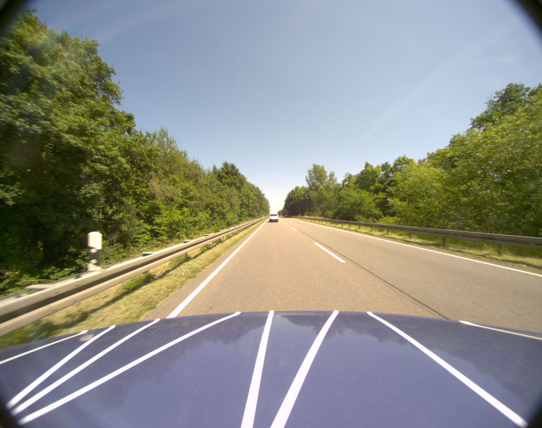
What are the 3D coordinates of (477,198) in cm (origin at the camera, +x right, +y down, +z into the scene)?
(1096, -96, 1016)

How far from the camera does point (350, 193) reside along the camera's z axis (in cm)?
2763

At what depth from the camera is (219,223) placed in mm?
21188

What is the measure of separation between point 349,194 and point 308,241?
1944 centimetres

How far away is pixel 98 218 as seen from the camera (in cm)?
781

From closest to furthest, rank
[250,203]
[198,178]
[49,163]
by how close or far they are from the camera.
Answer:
1. [49,163]
2. [198,178]
3. [250,203]

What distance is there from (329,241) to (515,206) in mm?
8413

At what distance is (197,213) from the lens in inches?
711

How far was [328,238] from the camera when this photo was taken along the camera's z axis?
471 inches

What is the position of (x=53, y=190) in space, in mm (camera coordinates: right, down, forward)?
(-6559, -756, 5715)

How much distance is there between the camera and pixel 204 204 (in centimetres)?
1957

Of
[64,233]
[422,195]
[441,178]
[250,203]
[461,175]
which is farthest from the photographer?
[250,203]

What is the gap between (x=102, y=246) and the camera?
7566mm

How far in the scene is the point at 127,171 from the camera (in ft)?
22.4

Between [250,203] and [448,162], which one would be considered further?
[250,203]

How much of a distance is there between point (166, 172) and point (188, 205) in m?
3.54

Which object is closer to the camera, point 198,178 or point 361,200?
point 198,178

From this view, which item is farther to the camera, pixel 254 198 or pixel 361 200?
pixel 254 198

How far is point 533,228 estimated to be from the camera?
321 inches

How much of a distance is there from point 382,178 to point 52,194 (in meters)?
34.3

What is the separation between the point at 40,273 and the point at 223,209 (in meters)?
17.4

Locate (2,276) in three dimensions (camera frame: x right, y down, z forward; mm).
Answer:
(-7538, 1674, 5318)

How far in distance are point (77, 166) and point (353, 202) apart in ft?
89.2
